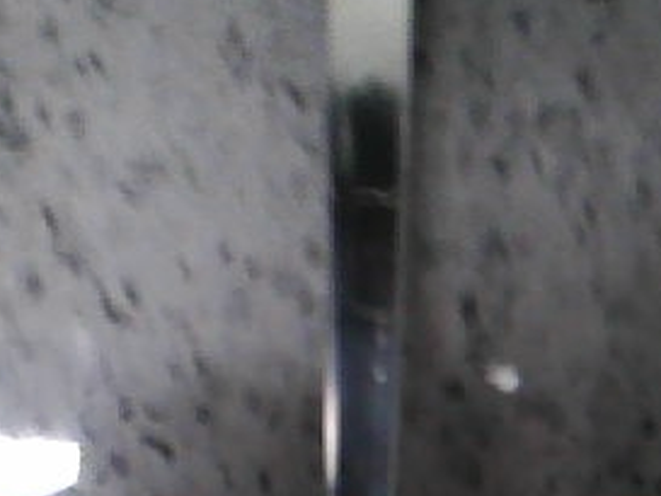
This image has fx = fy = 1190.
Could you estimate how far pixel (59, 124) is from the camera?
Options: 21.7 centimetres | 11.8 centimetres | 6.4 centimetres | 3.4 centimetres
11.8 centimetres
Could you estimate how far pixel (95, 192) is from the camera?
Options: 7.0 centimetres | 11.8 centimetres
11.8 centimetres
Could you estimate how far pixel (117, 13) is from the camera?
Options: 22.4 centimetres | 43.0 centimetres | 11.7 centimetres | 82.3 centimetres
11.7 centimetres
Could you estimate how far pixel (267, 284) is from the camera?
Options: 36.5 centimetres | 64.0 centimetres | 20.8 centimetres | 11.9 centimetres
11.9 centimetres
